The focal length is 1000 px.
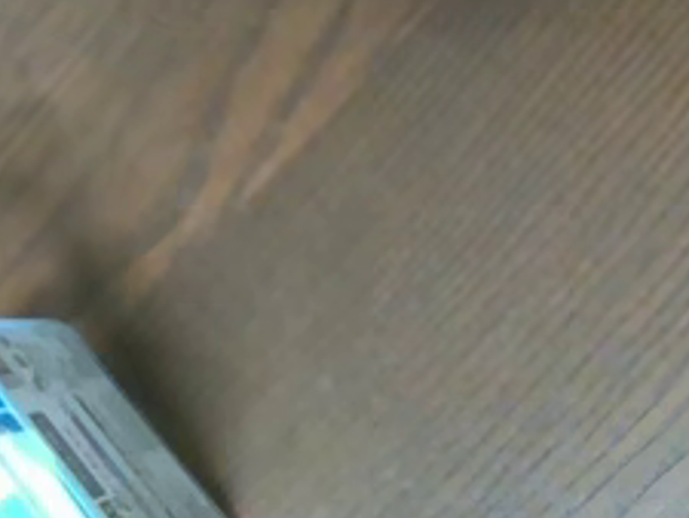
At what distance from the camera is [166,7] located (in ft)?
1.130

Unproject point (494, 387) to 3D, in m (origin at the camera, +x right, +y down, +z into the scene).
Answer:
(0.046, 0.038, 0.305)

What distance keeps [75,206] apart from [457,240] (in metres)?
0.140

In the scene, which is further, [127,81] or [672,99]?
[127,81]

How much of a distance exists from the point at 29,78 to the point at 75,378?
11.4cm

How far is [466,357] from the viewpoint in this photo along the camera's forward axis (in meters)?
0.308

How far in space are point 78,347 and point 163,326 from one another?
3.0 cm

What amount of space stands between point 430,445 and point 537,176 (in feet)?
0.291

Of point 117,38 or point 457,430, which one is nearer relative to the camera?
point 457,430

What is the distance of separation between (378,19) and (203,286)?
0.349ft

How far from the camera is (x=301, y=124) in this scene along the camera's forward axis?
1.072ft

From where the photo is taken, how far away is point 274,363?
0.329 metres

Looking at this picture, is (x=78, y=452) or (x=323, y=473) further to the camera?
(x=323, y=473)

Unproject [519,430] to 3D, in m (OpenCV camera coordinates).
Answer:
(0.052, 0.051, 0.302)

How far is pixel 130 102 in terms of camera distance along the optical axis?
0.349 metres

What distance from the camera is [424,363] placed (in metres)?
0.312

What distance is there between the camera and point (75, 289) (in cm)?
35.5

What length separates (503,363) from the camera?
11.95 inches

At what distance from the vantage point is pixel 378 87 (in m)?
0.318

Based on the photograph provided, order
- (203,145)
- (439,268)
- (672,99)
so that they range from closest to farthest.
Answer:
(672,99) < (439,268) < (203,145)

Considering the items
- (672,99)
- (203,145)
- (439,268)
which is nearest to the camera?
(672,99)

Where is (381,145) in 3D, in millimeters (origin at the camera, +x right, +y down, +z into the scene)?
(12, -37, 317)

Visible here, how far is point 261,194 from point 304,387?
0.211 feet
